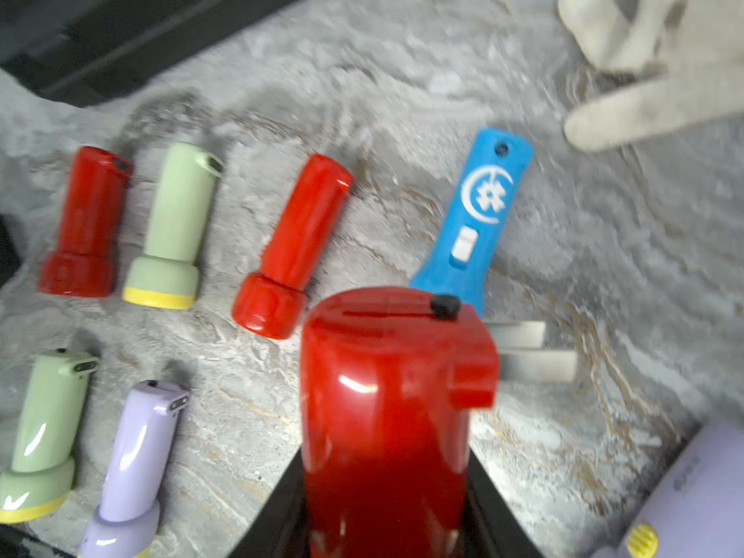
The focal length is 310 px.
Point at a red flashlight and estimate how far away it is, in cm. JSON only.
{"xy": [268, 307], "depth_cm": 20.9}
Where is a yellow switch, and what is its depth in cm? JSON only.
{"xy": [643, 537], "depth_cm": 15.9}
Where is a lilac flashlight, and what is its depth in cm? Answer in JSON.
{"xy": [122, 526], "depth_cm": 22.8}
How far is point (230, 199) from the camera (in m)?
0.267
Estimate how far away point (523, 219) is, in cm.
21.2
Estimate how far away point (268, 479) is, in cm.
23.5
